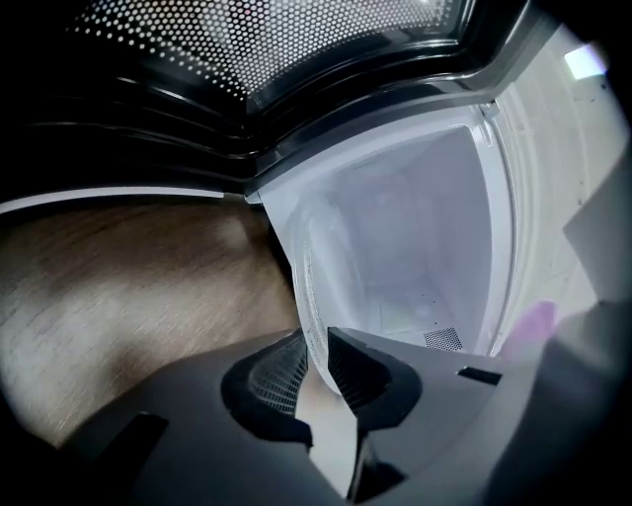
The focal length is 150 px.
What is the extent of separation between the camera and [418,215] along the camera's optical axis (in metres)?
0.307

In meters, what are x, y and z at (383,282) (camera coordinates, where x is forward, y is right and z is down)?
(0.401, 0.193, 0.076)

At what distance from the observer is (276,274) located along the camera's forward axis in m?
0.171

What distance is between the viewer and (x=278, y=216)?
5.83 inches

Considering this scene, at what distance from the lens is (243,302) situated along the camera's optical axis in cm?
12.2

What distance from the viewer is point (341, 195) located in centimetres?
35.2

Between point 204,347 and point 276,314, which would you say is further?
point 276,314

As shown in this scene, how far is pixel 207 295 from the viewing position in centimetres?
9.5

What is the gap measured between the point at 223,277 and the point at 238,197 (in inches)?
3.00

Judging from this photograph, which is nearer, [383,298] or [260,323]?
[260,323]

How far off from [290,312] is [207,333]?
0.103 m

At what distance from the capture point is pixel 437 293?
0.274 meters

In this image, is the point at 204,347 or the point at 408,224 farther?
the point at 408,224

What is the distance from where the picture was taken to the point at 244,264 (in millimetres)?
134

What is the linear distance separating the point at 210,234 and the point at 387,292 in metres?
0.392

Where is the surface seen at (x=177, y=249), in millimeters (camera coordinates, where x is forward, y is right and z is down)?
(81, -95, -4)

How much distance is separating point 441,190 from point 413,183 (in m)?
0.084
